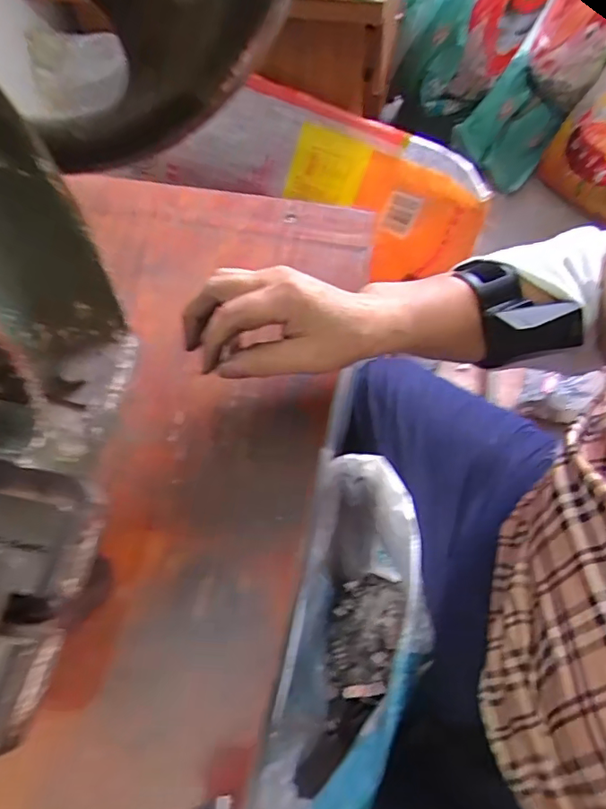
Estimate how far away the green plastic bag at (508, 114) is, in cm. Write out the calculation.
Edges: (529, 53), (451, 144)
Actual size ≈ 33.0 cm
Apparent size = √((529 − 451)² + (144 − 53)²) = 120 px
Focal length ≈ 530 px
Distance from the camera = focal length × actual size / apparent size = 530 × 33.0 / 120 = 145.8 cm
